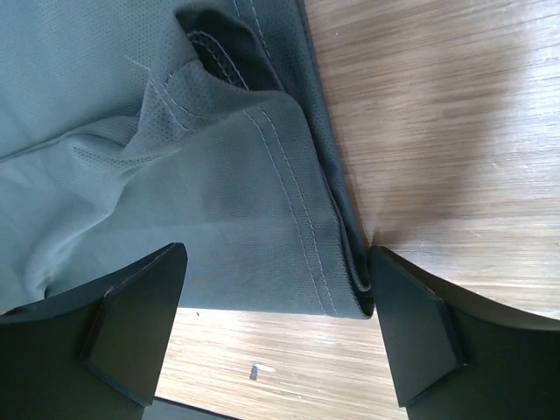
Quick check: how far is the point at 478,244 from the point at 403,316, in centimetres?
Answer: roughly 5.1 cm
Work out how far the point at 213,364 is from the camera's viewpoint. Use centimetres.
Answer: roughly 27.1 cm
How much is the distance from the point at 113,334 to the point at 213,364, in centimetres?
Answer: roughly 20.8 cm
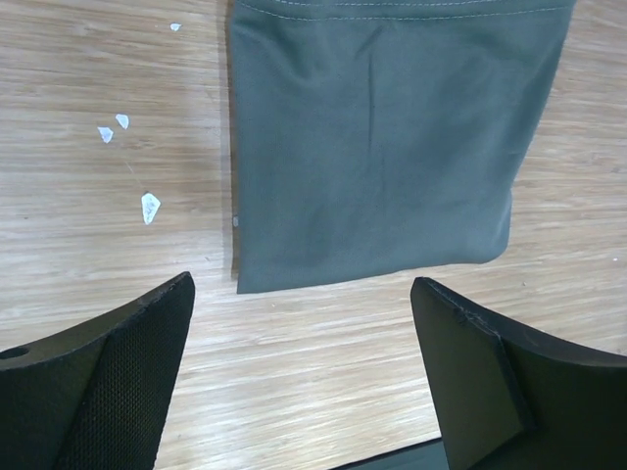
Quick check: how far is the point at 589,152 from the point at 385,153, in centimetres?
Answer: roughly 19.3 cm
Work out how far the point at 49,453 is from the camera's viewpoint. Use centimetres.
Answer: roughly 6.7 cm
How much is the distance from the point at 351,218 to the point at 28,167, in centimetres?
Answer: roughly 16.9 cm
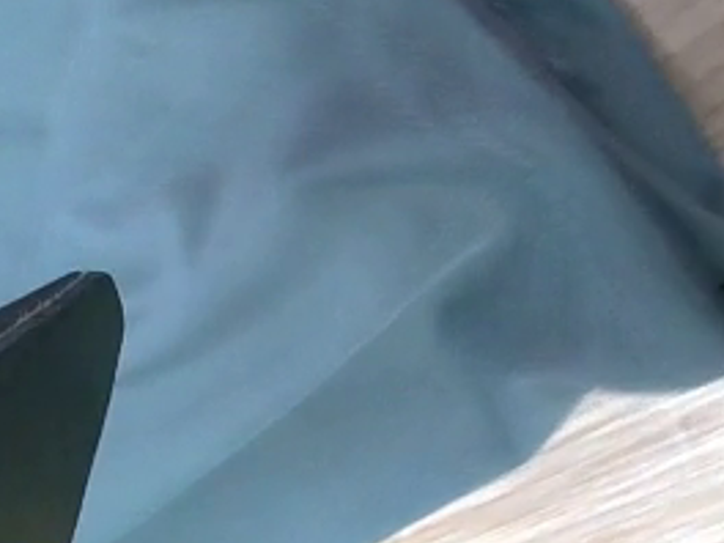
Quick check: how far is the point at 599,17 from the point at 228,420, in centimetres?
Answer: roughly 14.2 cm
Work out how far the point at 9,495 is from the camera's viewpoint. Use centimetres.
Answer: roughly 11.8 cm
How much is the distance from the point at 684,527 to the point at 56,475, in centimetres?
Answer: roughly 13.6 cm
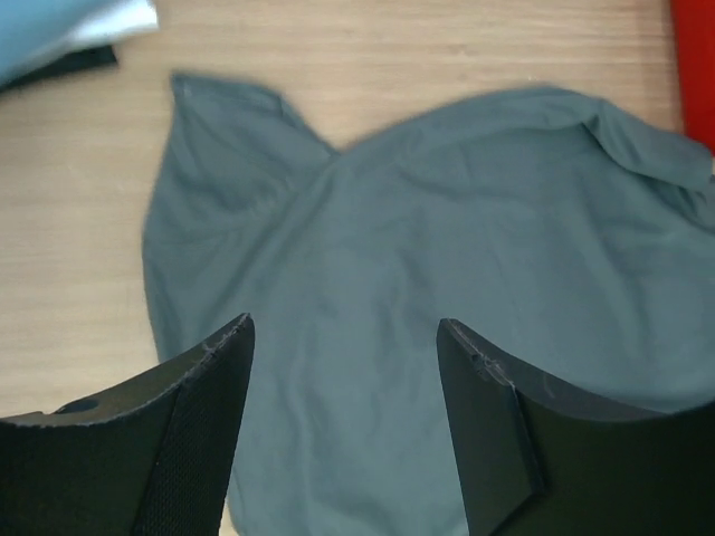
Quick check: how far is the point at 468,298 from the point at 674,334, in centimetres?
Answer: roughly 23.1 cm
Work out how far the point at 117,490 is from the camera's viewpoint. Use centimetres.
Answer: roughly 6.1 cm
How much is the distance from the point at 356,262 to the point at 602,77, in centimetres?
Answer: roughly 30.6 cm
